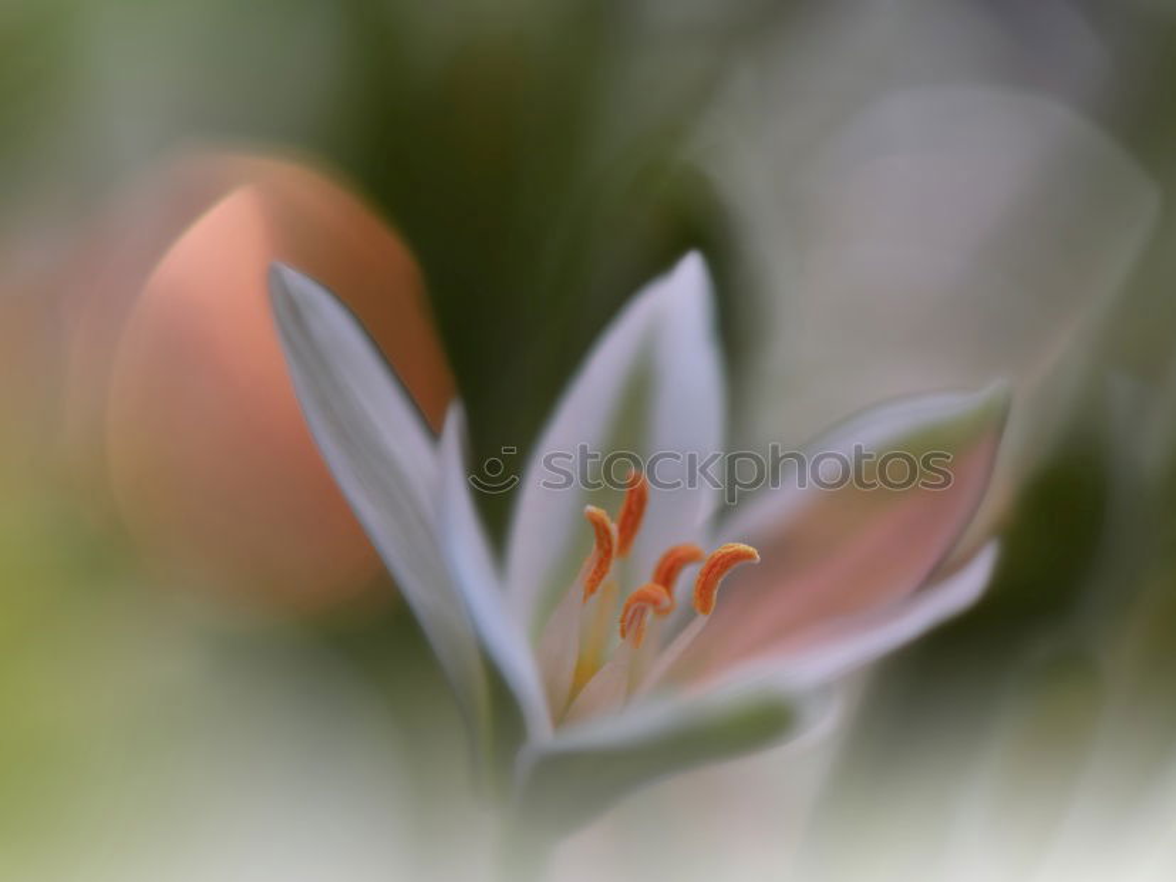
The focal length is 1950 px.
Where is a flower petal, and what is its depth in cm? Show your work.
Pixel: (376, 460)
Endpoints: (278, 263), (482, 703)
Size in pixels = sqrt((482 - 278)^2 + (703 - 263)^2) = 485 px
Physical size: about 2.3 cm
Depth = focal length * physical size / size in pixels = 1950 * 2.3 / 485 = 9.2 cm
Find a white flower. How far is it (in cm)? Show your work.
Pixel: (607, 583)
Endpoints: (346, 492), (966, 606)
Size in pixels = sqrt((966 - 346)^2 + (606 - 492)^2) = 630 px
Physical size: about 3.3 cm
Depth = focal length * physical size / size in pixels = 1950 * 3.3 / 630 = 10.2 cm
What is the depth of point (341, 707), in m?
0.11
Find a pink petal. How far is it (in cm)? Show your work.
Pixel: (851, 534)
Endpoints: (671, 676), (1004, 403)
Size in pixels = sqrt((1004 - 671)^2 + (676 - 403)^2) = 431 px
Physical size: about 2.3 cm
Depth = focal length * physical size / size in pixels = 1950 * 2.3 / 431 = 10.4 cm
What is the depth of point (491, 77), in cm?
11.8
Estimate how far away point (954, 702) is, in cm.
10.8
